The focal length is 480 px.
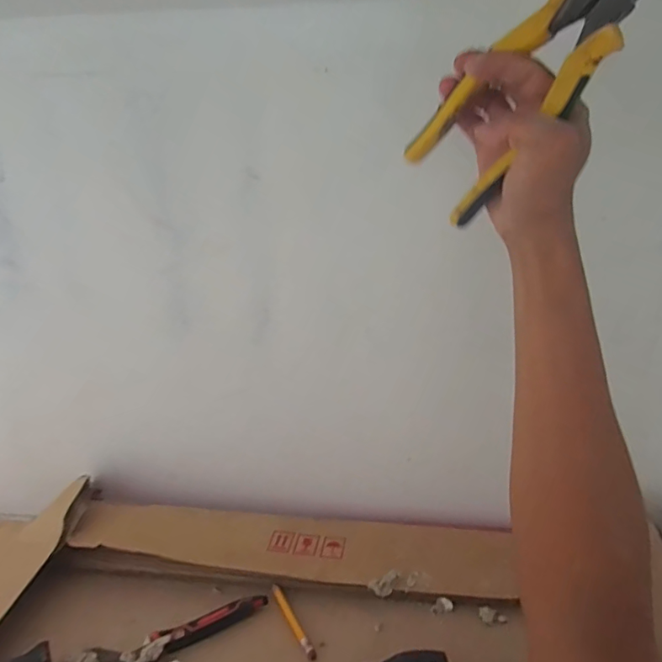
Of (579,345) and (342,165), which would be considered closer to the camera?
(579,345)

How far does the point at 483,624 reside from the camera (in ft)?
1.501

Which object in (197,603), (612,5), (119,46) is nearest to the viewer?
(612,5)

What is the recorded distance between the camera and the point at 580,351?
288mm

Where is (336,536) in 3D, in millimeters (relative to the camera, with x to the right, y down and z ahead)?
(10, 234, 556)

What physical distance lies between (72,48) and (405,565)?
0.606m

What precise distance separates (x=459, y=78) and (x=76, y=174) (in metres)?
0.412

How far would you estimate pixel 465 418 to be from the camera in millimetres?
537

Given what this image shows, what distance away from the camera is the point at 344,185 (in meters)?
0.507

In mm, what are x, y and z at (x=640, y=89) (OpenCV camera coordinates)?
(305, -238, 431)

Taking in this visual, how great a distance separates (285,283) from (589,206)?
35.4 centimetres

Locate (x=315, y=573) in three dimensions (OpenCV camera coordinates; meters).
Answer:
(-0.013, 0.255, 0.518)

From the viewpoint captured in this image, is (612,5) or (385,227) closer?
(612,5)

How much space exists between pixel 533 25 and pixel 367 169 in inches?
9.61

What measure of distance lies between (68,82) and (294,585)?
1.784ft

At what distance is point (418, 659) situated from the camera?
0.405 m

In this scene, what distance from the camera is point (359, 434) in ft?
1.903

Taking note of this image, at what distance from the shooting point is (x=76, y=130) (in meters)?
0.508

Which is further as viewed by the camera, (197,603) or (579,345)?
(197,603)

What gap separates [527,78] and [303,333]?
1.163 feet

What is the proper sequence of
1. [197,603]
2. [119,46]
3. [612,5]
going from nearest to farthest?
[612,5]
[119,46]
[197,603]

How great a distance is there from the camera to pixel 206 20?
1.483 ft

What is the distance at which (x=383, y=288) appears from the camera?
1.785ft
